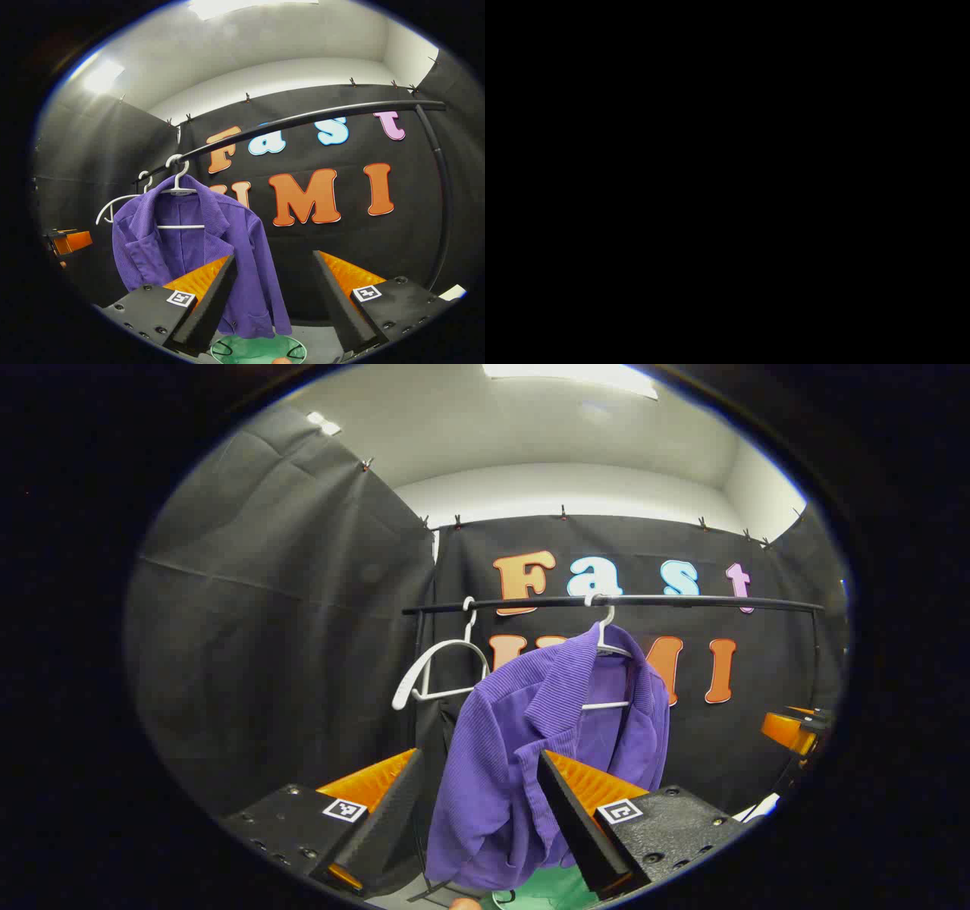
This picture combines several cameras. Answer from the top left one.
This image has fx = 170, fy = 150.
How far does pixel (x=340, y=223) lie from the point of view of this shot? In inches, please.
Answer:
I'd estimate 28.0 in.
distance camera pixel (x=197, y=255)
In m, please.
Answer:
Roughly 0.372 m from the viewpoint.
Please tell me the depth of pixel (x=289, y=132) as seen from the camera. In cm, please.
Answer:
It's roughly 94.6 cm from the lens.
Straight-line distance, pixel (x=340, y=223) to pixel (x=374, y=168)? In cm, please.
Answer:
That's roughly 39.3 cm.
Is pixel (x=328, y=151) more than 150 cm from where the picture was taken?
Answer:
no
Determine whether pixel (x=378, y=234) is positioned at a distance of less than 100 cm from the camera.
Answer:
yes
